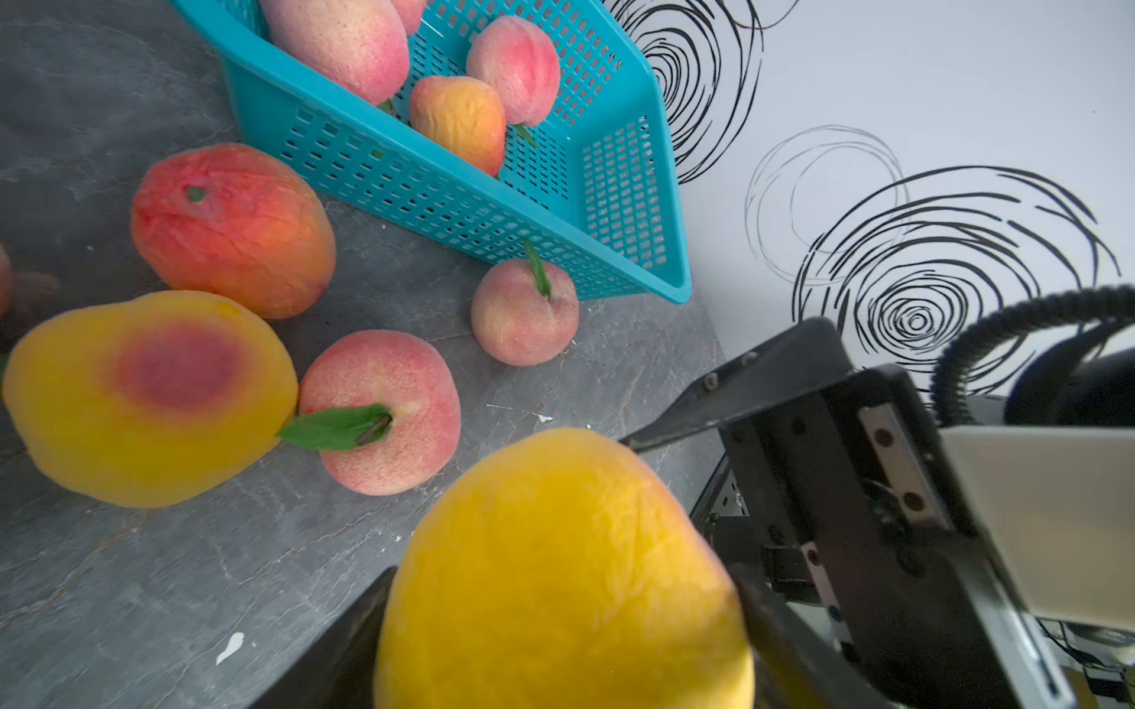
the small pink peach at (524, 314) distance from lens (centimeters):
26.1
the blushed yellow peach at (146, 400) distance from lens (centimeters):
12.6
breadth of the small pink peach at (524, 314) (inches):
3.0
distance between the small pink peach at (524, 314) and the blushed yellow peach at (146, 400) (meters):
0.177
